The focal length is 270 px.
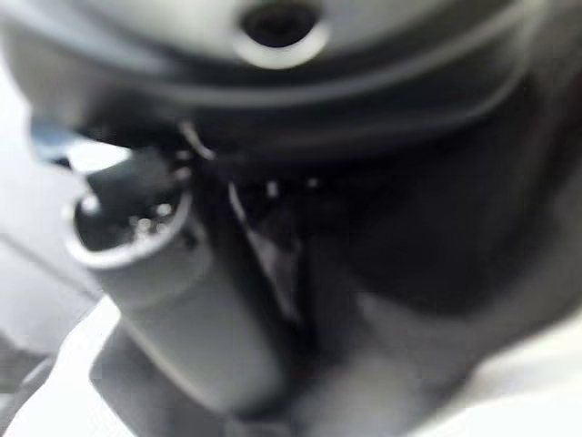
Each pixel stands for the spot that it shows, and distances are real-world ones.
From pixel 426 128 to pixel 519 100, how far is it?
0.022 m

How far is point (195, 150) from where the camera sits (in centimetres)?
6.3

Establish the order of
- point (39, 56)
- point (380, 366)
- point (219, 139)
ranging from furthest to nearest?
point (380, 366) > point (219, 139) > point (39, 56)

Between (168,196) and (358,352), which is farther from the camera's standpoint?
(358,352)

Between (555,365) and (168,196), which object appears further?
(555,365)

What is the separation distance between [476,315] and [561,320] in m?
0.025

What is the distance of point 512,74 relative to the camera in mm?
60

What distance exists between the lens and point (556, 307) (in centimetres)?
8.1

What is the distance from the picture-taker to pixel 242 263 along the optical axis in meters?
0.064

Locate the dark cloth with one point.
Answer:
(437, 272)

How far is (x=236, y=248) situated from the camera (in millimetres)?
63

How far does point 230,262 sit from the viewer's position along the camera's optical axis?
61mm

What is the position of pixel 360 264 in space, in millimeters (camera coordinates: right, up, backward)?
(20, -10, -78)

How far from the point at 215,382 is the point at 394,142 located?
7.6 cm

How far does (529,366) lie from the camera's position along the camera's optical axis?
0.297ft

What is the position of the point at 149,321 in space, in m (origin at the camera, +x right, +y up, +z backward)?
(-0.031, -0.021, -0.061)

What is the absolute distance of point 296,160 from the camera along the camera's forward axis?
0.241ft

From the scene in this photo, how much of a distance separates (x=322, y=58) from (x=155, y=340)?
0.070 meters
